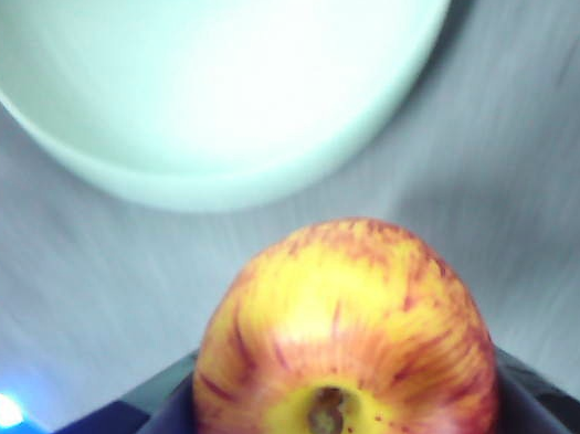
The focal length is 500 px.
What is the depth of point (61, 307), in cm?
22.7
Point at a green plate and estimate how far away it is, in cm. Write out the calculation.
Location: (208, 85)
Opposite edges: (2, 103), (397, 103)
Apparent size = 397 - 2 = 395 px
Actual size: about 15.1 cm
Depth = focal length * actual size / apparent size = 500 * 15.1 / 395 = 19.1 cm
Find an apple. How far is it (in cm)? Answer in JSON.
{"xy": [345, 366], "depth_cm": 8.7}
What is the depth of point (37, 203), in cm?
22.3
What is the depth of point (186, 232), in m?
0.218
